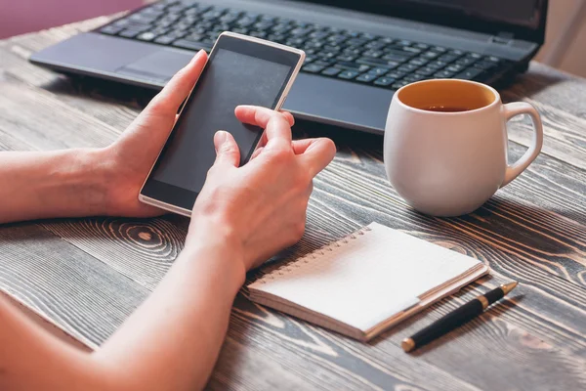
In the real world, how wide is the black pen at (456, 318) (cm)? Maybe 1.0 cm.
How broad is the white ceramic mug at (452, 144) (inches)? Roughly 4.0 in.
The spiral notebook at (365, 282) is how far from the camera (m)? Close to 0.788 m.
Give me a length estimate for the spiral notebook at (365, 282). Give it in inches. It measures roughly 6.5 in.
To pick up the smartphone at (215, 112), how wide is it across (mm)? Somewhere near 65 mm.
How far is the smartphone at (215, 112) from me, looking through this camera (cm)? About 89.1 cm from the camera.
